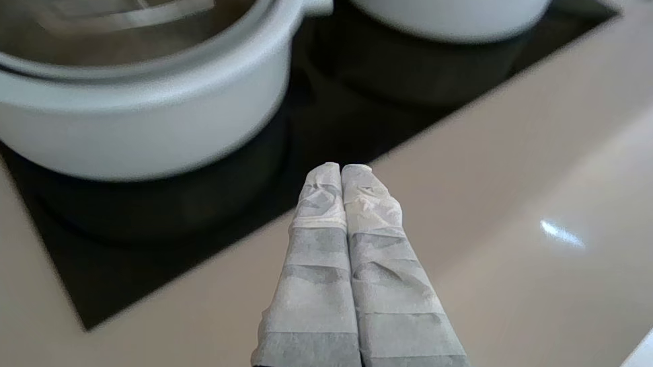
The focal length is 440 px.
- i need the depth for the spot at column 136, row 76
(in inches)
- 13 inches
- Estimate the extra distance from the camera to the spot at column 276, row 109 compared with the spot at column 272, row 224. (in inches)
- 3 inches
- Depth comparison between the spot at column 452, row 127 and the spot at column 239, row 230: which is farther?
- The spot at column 452, row 127
